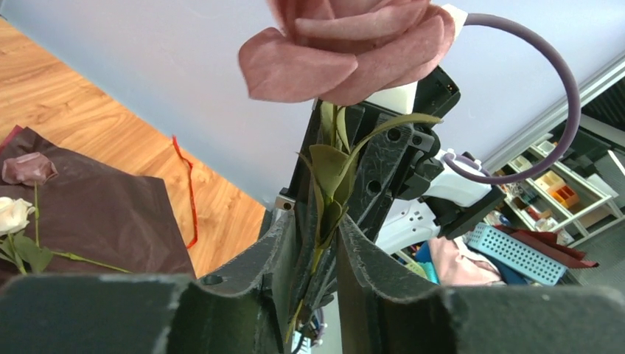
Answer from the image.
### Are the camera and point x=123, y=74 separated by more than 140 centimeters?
No

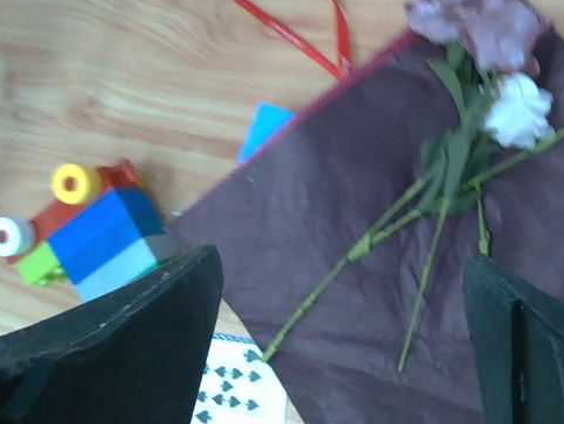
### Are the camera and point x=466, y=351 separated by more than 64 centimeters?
No

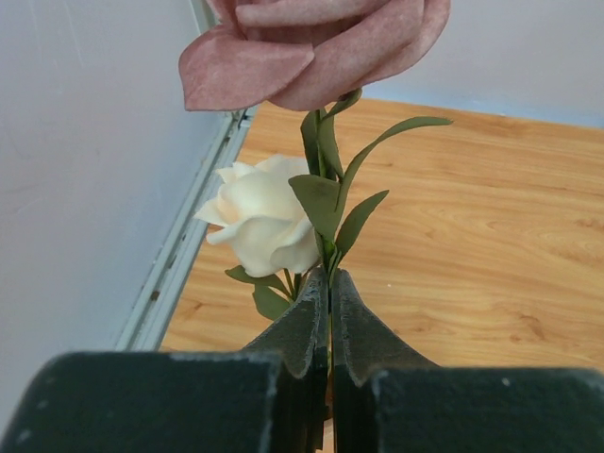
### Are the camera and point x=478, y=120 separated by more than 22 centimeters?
Yes

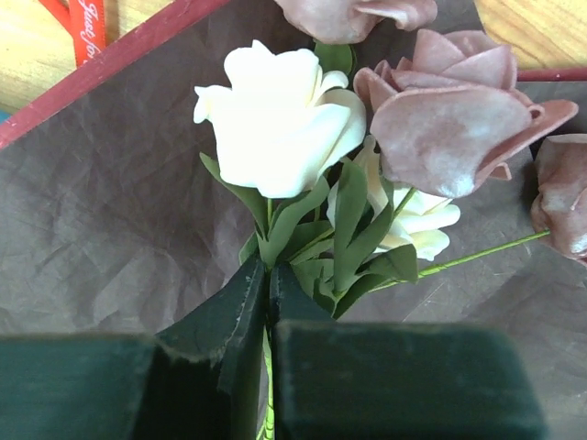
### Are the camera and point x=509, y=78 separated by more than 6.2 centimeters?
Yes

